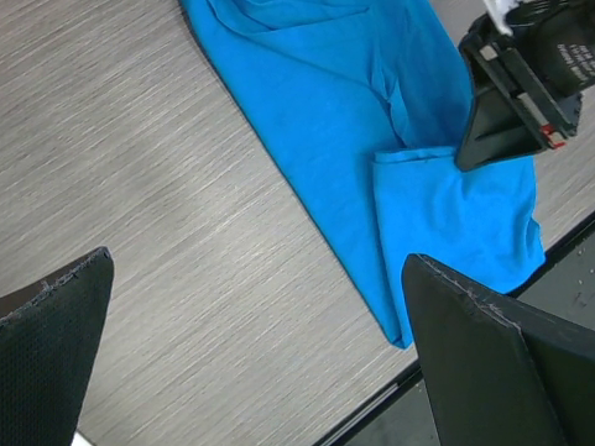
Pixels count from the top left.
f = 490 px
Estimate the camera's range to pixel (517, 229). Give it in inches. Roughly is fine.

19 in.

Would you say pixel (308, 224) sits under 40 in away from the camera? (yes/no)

Yes.

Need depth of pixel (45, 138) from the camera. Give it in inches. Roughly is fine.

14 in.

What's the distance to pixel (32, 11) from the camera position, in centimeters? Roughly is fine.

35 cm.

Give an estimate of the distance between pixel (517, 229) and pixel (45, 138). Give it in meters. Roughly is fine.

0.43 m.

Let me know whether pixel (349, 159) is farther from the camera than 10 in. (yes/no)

Yes.

